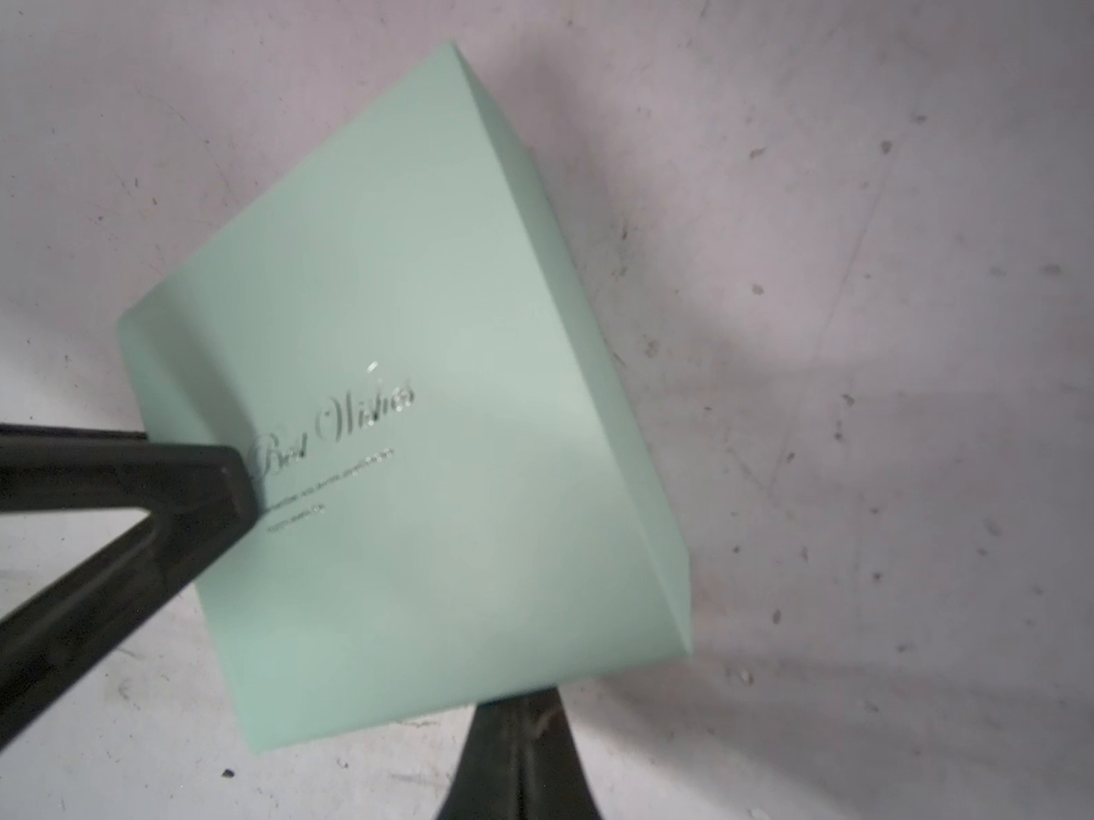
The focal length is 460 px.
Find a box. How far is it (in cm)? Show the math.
Location: (371, 339)
Opposite edges: (306, 159), (483, 699)
Size in the image = sqrt((483 - 306)**2 + (699 - 159)**2) = 568 px
True size ~ 9.6 cm
Depth = focal length * true size / size in the image = 460 * 9.6 / 568 = 7.8 cm
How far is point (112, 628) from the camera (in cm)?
7.2
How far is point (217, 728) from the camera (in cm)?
13.3
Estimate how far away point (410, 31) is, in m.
0.096
